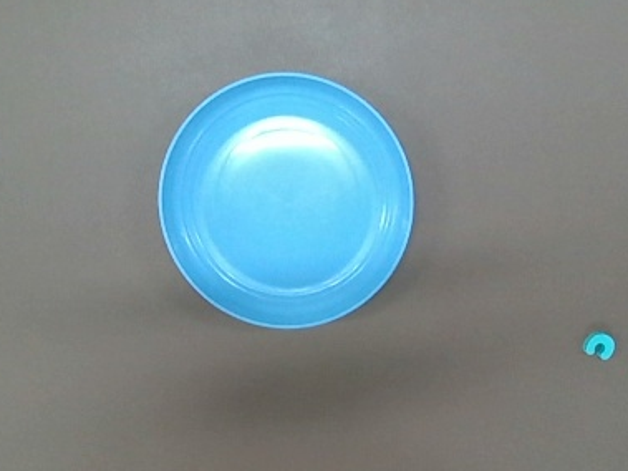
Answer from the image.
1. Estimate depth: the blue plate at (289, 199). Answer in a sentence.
The blue plate at (289, 199) is at a depth of 52.3 centimeters.
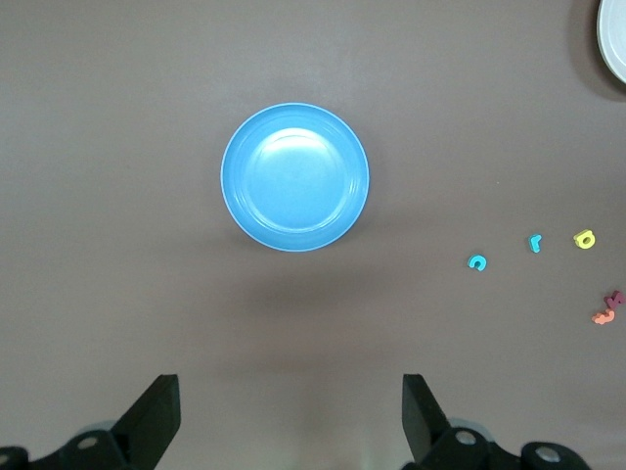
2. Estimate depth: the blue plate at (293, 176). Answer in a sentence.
The blue plate at (293, 176) is at a depth of 52.3 centimeters.
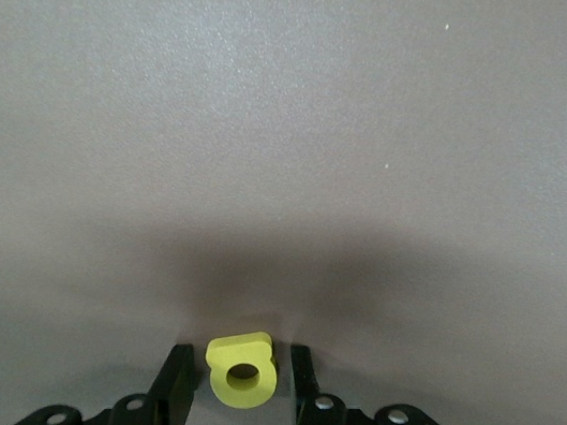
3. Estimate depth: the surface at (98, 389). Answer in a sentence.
The surface at (98, 389) is at a depth of 15.4 centimeters.
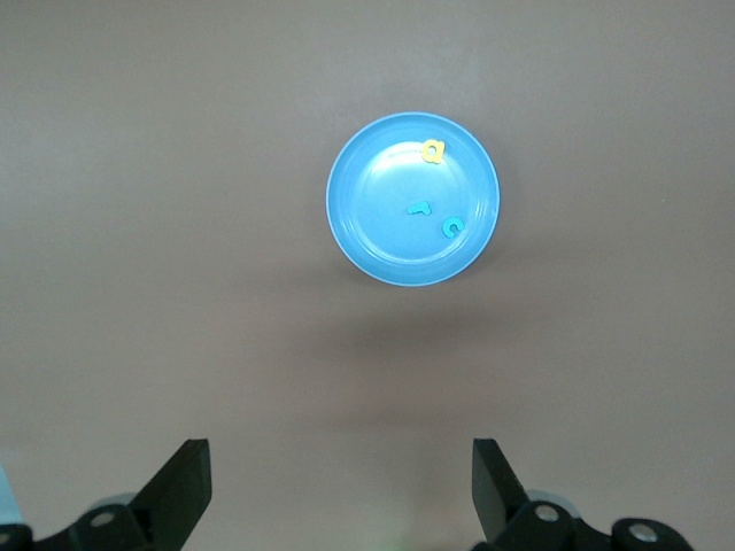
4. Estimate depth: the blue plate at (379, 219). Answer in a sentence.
The blue plate at (379, 219) is at a depth of 53.6 centimeters.
